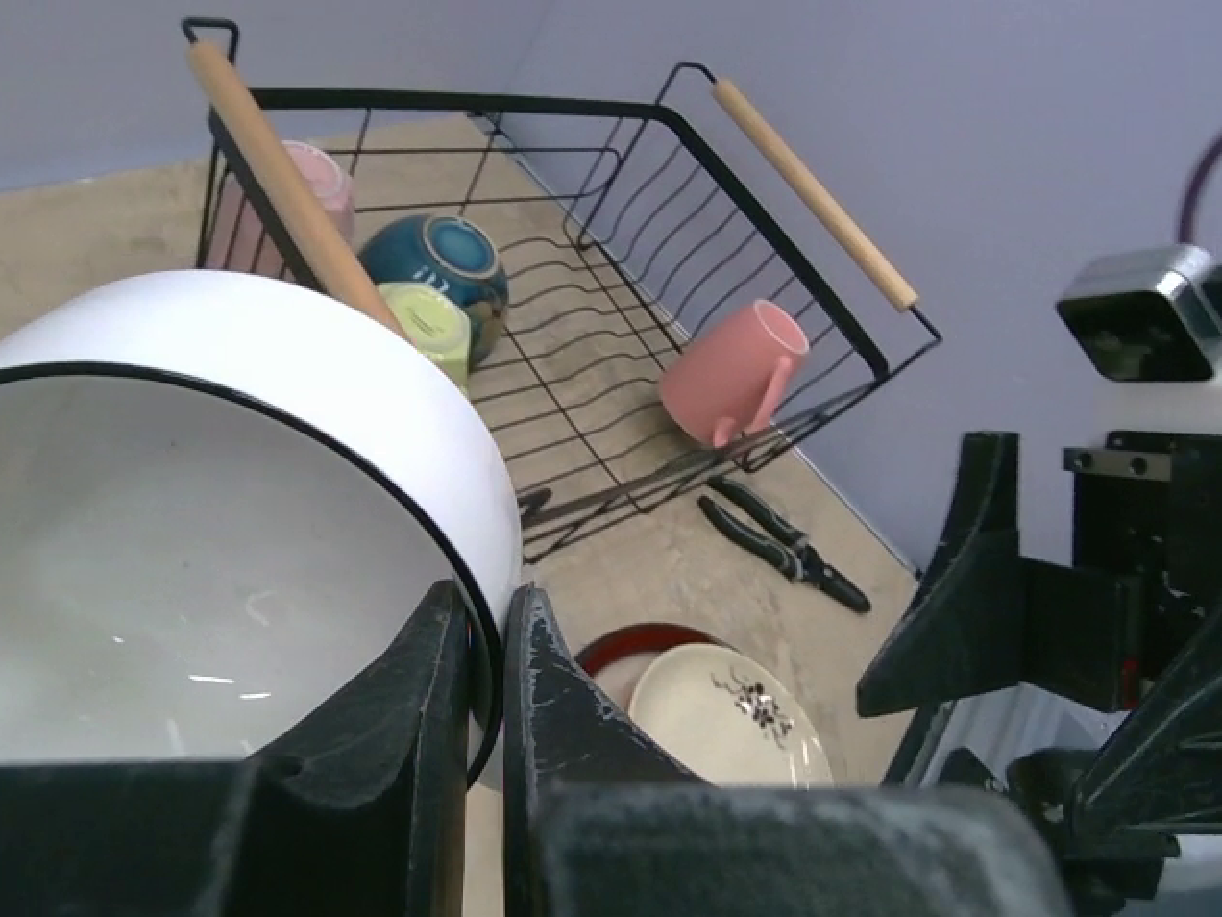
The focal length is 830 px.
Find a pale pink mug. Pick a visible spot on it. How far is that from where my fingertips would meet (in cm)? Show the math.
Where the fingertips would meet: at (494, 602), depth ≈ 14.8 cm
Pale pink mug: at (725, 383), depth ≈ 64.8 cm
Ahead = object depth - fingertip depth = 64.8 - 14.8 = 50.0 cm
Right of the fingertips ≈ 15.6 cm
Down from the fingertips ≈ -8.8 cm
Total distance = √(ahead² + right² + down²) = √(50.0² + 15.6² + (-8.8)²) = 53.1 cm
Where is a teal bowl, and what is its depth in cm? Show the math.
Location: (431, 248)
Opposite edges: (391, 223), (505, 323)
Apparent size = √((505 - 391)² + (323 - 223)²) = 152 px
Physical size ≈ 10.7 cm
Depth = focal length · physical size / apparent size = 830 · 10.7 / 152 = 58.4 cm
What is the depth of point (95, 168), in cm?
59.4
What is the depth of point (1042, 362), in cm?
68.8
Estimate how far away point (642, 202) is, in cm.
80.1
